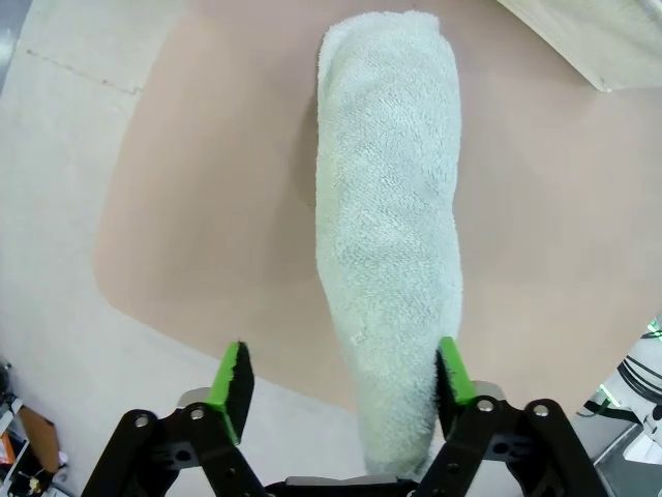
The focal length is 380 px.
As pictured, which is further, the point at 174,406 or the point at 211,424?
the point at 174,406

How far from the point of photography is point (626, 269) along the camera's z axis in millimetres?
309

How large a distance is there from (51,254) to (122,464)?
155.5cm

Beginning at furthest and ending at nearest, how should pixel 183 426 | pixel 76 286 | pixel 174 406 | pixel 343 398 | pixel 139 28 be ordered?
pixel 174 406 > pixel 76 286 > pixel 139 28 > pixel 343 398 > pixel 183 426

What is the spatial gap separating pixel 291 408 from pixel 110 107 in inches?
51.77

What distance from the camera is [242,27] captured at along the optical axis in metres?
0.223

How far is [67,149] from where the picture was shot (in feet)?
3.465

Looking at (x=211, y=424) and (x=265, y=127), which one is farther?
(x=265, y=127)

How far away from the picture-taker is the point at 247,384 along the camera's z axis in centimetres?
13.6

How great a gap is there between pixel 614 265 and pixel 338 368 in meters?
0.302

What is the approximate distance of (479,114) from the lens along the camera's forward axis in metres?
0.251

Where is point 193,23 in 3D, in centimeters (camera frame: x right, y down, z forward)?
(-9.6, -16.3, 21.9)

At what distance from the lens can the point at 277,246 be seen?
11.42 inches

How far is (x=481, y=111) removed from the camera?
250mm

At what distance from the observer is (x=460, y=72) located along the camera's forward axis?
9.39 inches

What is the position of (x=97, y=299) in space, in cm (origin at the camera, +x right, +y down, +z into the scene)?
(-92.5, 18.7, 129.1)

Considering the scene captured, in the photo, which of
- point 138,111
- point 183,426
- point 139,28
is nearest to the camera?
point 183,426

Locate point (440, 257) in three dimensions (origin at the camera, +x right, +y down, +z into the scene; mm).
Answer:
(45, 2, 149)

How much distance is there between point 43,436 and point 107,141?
202.7cm

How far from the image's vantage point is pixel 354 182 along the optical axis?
0.163 m

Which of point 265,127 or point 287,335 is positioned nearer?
point 265,127

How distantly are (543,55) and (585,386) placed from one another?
39.0 centimetres

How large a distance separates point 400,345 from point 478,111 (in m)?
0.200
